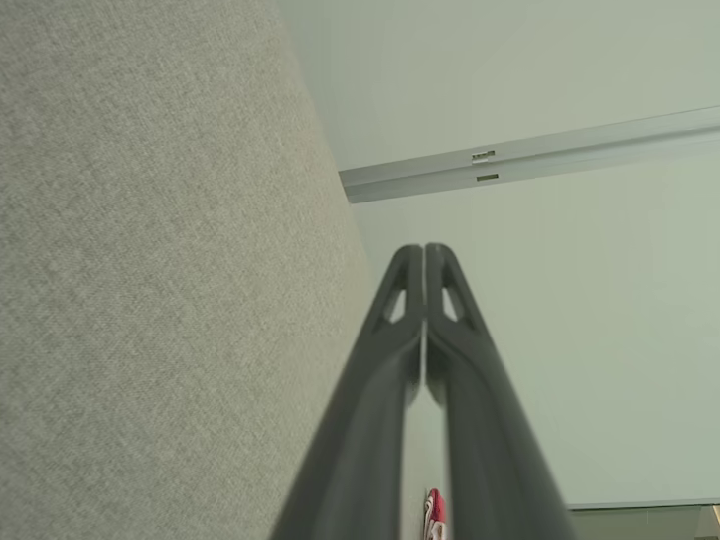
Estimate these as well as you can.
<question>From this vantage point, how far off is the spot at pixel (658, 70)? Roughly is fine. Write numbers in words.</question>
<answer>Five hundred thirty-four millimetres</answer>
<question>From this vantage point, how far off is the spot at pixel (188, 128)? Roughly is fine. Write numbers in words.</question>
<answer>Two hundred twenty-three millimetres</answer>
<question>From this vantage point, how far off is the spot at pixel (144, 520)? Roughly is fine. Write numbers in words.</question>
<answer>One hundred eighty-three millimetres</answer>
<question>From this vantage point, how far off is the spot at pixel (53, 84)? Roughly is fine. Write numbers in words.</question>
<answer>One hundred sixty millimetres</answer>
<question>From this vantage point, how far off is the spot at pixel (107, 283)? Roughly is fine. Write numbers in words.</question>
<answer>One hundred seventy-five millimetres</answer>
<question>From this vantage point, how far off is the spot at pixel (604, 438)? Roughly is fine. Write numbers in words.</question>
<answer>Nine hundred fifty-two millimetres</answer>
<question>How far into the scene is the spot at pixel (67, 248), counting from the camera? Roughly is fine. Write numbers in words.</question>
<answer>One hundred sixty-one millimetres</answer>
